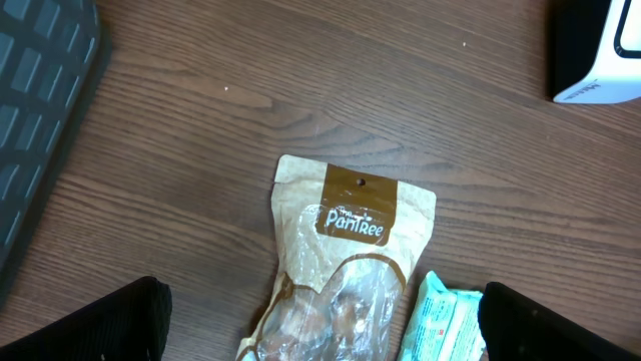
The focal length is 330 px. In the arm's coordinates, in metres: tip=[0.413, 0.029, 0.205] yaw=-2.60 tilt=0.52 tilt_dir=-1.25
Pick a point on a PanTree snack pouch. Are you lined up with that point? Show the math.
PanTree snack pouch: at (355, 217)
Going straight down, the gripper lands at: (294, 231)
Offset right in the image ≈ 0.052 m
Offset up in the image ≈ 0.012 m
Image right, in the arm's axes = (cos(yaw), sin(yaw)) = (cos(-2.60), sin(-2.60)) = (-0.857, -0.516)
Image up, in the arm's axes = (-sin(yaw), cos(yaw)) = (0.516, -0.857)
Move = offset right * image right + offset up * image up = 0.052 * (-0.857, -0.516) + 0.012 * (0.516, -0.857) = (-0.038, -0.037) m
Target = tip + move = (0.413, 0.029) + (-0.038, -0.037) = (0.375, -0.008) m
Distance to move = sqrt((-0.038)^2 + (-0.037)^2) = 0.053 m
Lined up (within 0.02 m)? 0.053 >= 0.02, so no
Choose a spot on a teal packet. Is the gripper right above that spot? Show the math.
Teal packet: at (444, 339)
Going straight down, the gripper lands at: (294, 231)
Offset right in the image ≈ 0.134 m
Offset up in the image ≈ -0.097 m
Image right, in the arm's axes = (cos(yaw), sin(yaw)) = (cos(-2.60), sin(-2.60)) = (-0.857, -0.516)
Image up, in the arm's axes = (-sin(yaw), cos(yaw)) = (0.516, -0.857)
Move = offset right * image right + offset up * image up = 0.134 * (-0.857, -0.516) + (-0.097) * (0.516, -0.857) = (-0.165, 0.014) m
Target = tip + move = (0.413, 0.029) + (-0.165, 0.014) = (0.248, 0.043) m
Distance to move = sqrt((-0.165)^2 + 0.014^2) = 0.166 m
Lined up (within 0.02 m)? 0.166 >= 0.02, so no
